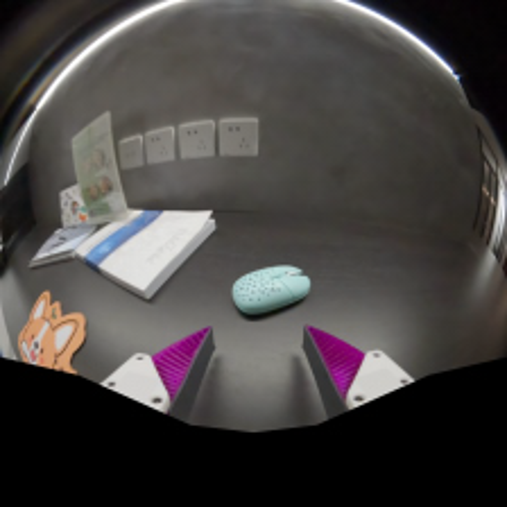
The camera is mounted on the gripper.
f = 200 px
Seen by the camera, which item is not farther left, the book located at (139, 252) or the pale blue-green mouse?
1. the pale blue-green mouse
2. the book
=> 1. the pale blue-green mouse
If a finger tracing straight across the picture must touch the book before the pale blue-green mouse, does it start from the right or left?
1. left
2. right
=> 1. left
